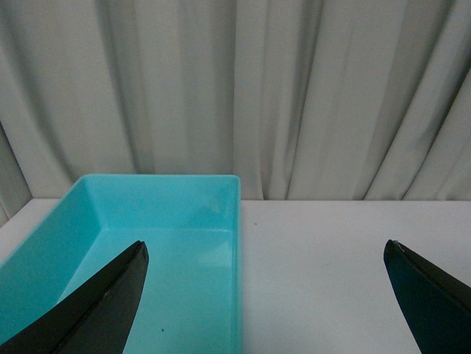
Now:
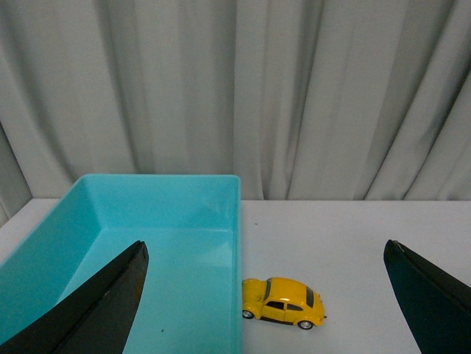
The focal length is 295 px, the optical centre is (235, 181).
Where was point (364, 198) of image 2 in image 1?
[363, 198]
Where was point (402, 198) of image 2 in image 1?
[401, 198]
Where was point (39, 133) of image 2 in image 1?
[39, 133]
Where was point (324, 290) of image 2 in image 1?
[323, 289]
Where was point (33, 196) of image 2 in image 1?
[33, 196]
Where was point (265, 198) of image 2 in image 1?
[265, 198]
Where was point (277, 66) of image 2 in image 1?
[277, 66]
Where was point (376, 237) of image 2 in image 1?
[376, 237]
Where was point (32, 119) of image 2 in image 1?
[31, 120]
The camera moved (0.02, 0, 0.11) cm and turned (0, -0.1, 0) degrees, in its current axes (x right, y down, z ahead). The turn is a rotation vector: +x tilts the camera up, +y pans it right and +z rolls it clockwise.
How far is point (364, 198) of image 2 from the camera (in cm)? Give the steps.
In image 1: (363, 198)
Lens distortion: small
With the camera's turn undone = (363, 198) rotated by (0, 0.1, 0) degrees = (364, 198)
Shift in x = 364 - 364 = 0 px, too small to triangulate
Depth by eye ~ 57.9 cm
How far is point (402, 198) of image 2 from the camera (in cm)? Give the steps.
In image 1: (401, 198)
Lens distortion: small
With the camera's turn undone = (401, 198) rotated by (0, 0.1, 0) degrees = (402, 198)
Shift in x = 402 - 402 = 0 px, too small to triangulate
Depth by eye ~ 57.7 cm
